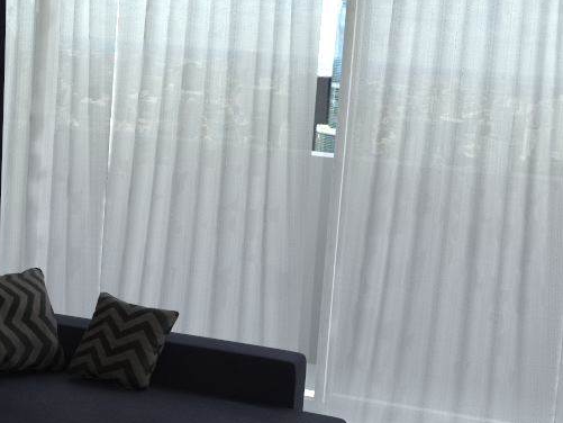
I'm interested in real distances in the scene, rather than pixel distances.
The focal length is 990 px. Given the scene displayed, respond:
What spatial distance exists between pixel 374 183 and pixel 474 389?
1.10 metres

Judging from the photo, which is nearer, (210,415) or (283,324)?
(210,415)

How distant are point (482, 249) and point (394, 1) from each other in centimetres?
124

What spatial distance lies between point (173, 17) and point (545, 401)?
2.64 meters

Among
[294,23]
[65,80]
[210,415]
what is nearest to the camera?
[210,415]

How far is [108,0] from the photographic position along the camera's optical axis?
5.16 metres

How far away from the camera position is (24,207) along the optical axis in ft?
18.1

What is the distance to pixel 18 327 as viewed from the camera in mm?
4493

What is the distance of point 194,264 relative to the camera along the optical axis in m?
5.18

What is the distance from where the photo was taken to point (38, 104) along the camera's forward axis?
534 centimetres

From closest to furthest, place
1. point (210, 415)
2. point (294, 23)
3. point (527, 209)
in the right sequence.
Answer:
point (210, 415) → point (527, 209) → point (294, 23)

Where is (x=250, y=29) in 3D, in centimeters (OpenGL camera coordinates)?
(-16, 92, -500)

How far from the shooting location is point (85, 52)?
5272mm

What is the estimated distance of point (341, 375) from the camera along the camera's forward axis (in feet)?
16.3

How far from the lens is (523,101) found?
456 centimetres

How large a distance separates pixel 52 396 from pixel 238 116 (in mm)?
1661

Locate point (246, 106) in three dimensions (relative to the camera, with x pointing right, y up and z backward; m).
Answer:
(-0.18, 0.54, -5.05)

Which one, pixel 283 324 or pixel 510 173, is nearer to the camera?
pixel 510 173

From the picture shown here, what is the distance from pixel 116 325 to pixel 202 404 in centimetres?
56

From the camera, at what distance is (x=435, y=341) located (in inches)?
188

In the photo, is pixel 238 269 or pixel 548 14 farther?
pixel 238 269

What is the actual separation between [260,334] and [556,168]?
1706mm

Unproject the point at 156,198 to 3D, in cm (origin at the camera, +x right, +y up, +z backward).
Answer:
(-65, 7, -522)
